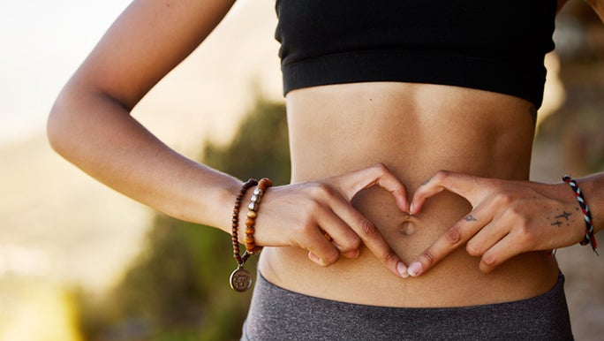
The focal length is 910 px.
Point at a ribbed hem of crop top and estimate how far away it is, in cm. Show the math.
Location: (418, 72)
Edges: (282, 65), (545, 78)
Span in pixels = sqrt((545 - 282)**2 + (78 - 65)**2) = 263 px
Physical span ~ 25.3 cm
Depth = focal length * physical span / span in pixels = 910 * 25.3 / 263 = 87.5 cm
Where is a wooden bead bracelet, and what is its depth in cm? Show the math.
Location: (250, 222)
Edges: (237, 291), (253, 179)
Span in pixels = sqrt((253 - 237)**2 + (291 - 179)**2) = 113 px
Physical span ~ 10.8 cm
Depth = focal length * physical span / span in pixels = 910 * 10.8 / 113 = 87.0 cm
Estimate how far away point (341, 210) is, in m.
0.826
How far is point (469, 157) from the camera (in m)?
0.883
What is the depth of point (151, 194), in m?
0.900
